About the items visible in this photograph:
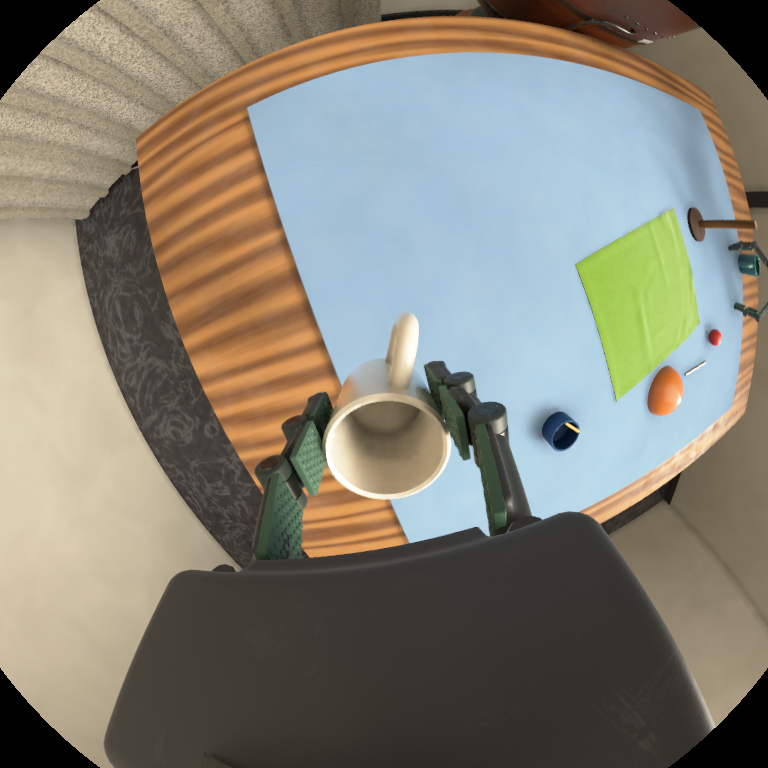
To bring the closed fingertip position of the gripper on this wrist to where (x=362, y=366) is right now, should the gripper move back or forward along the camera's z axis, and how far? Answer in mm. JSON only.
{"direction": "forward", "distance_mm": 22}

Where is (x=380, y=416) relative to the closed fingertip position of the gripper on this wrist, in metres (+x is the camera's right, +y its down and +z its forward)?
(0.000, 0.010, 0.044)

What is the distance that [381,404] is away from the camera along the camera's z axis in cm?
21.0

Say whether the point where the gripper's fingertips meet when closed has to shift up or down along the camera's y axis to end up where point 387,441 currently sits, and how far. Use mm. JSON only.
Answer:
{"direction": "down", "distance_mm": 29}

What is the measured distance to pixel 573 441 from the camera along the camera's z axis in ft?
1.179

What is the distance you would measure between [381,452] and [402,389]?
0.234 ft

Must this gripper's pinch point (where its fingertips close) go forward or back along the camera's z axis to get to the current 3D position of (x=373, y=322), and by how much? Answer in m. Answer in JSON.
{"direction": "forward", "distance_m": 0.163}

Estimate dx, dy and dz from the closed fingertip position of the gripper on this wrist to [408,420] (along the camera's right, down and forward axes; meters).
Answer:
(0.021, 0.014, 0.046)

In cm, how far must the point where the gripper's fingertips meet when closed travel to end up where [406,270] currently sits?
20.4

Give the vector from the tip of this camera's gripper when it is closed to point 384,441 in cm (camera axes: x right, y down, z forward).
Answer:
(0.3, 2.9, 4.0)

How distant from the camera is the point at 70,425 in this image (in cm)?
78.6

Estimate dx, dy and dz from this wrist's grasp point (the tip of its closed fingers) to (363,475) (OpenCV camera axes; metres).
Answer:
(-0.010, 0.042, 0.000)

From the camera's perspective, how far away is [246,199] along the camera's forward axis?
0.286 m

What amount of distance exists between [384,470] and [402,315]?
9.7 centimetres

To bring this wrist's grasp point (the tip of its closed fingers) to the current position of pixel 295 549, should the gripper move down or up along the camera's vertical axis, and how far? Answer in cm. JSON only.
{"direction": "down", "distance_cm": 4.6}

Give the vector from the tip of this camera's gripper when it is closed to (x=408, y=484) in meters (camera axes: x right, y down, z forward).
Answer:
(0.017, 0.045, -0.007)

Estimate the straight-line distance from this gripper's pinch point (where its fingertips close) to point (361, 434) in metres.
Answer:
0.047

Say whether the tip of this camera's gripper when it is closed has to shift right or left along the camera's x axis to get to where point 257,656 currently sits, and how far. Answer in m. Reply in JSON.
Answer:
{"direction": "left", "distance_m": 0.017}

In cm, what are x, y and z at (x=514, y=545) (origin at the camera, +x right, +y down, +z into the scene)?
(2.0, 2.5, 3.7)

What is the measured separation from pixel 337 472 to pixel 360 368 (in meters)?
0.071
